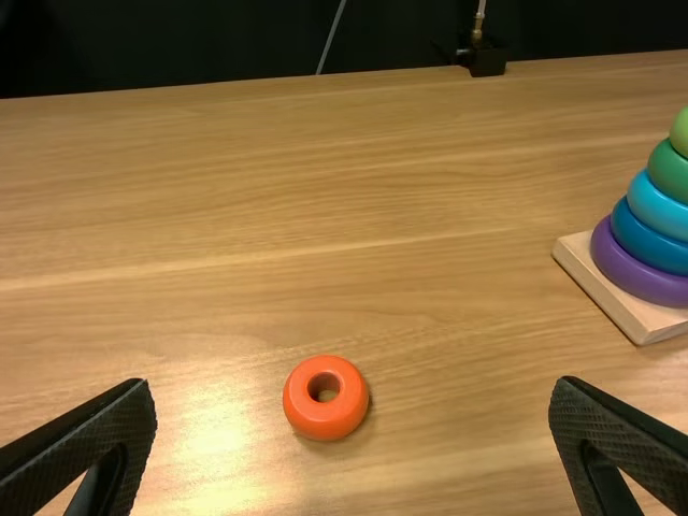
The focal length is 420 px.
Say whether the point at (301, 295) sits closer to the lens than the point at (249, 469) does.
No

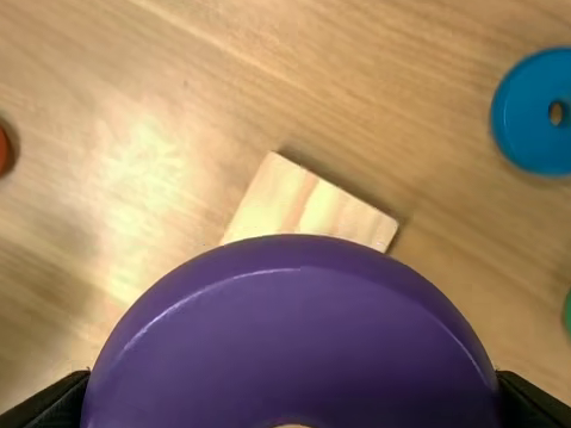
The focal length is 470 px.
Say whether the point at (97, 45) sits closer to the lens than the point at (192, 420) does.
No

